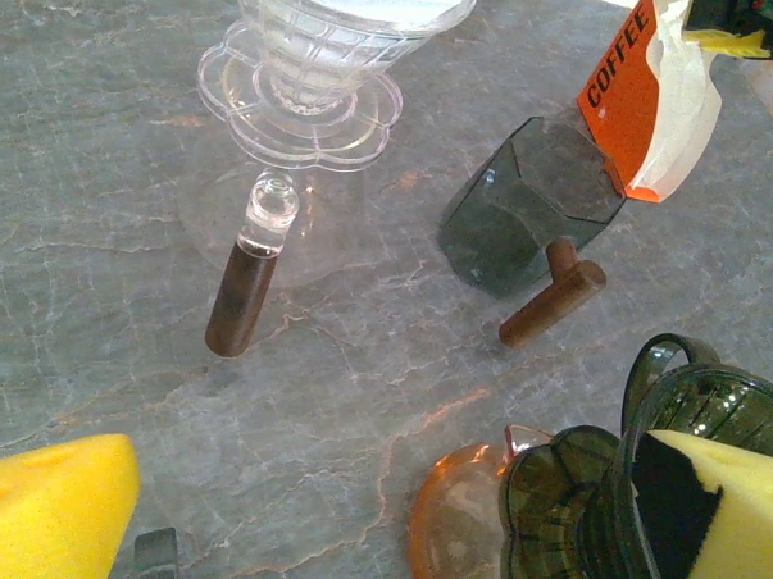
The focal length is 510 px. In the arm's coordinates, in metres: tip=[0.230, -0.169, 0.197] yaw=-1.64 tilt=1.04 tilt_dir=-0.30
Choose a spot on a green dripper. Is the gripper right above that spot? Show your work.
Green dripper: pixel (556, 509)
Going straight down, the gripper lands at: (248, 532)
Offset right in the picture ≈ 0.105 m
Offset up in the picture ≈ 0.003 m
Picture right, in the arm's axes = (cos(yaw), sin(yaw)) = (cos(-1.64), sin(-1.64)) = (-0.069, -0.998)
Picture up, in the arm's axes = (-sin(yaw), cos(yaw)) = (0.998, -0.069)
Move = offset right × picture right + offset up × picture up = 0.105 × (-0.069, -0.998) + 0.003 × (0.998, -0.069) = (-0.004, -0.105) m
Goal = tip + move = (0.230, -0.169) + (-0.004, -0.105) = (0.226, -0.274) m
Length of the move = √((-0.004)² + (-0.105)²) = 0.105 m
Lined up (within 0.02 m)? 0.105 ≥ 0.02, so no
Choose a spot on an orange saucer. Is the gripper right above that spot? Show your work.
Orange saucer: pixel (454, 528)
Going straight down, the gripper lands at: (248, 532)
Offset right in the picture ≈ 0.109 m
Offset up in the picture ≈ 0.004 m
Picture right, in the arm's axes = (cos(yaw), sin(yaw)) = (cos(-1.64), sin(-1.64)) = (-0.069, -0.998)
Picture up, in the arm's axes = (-sin(yaw), cos(yaw)) = (0.998, -0.069)
Move = offset right × picture right + offset up × picture up = 0.109 × (-0.069, -0.998) + 0.004 × (0.998, -0.069) = (-0.004, -0.109) m
Goal = tip + move = (0.230, -0.169) + (-0.004, -0.109) = (0.226, -0.278) m
Length of the move = √((-0.004)² + (-0.109)²) = 0.109 m
Lined up (within 0.02 m)? 0.109 ≥ 0.02, so no
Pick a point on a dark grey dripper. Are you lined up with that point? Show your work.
Dark grey dripper: pixel (531, 208)
Going straight down, the gripper lands at: (248, 532)
Offset right in the picture ≈ 0.129 m
Offset up in the picture ≈ 0.166 m
Picture right, in the arm's axes = (cos(yaw), sin(yaw)) = (cos(-1.64), sin(-1.64)) = (-0.069, -0.998)
Picture up, in the arm's axes = (-sin(yaw), cos(yaw)) = (0.998, -0.069)
Move = offset right × picture right + offset up × picture up = 0.129 × (-0.069, -0.998) + 0.166 × (0.998, -0.069) = (0.157, -0.140) m
Goal = tip + move = (0.230, -0.169) + (0.157, -0.140) = (0.387, -0.309) m
Length of the move = √(0.157² + (-0.140)²) = 0.210 m
Lined up (within 0.02 m)? 0.210 ≥ 0.02, so no
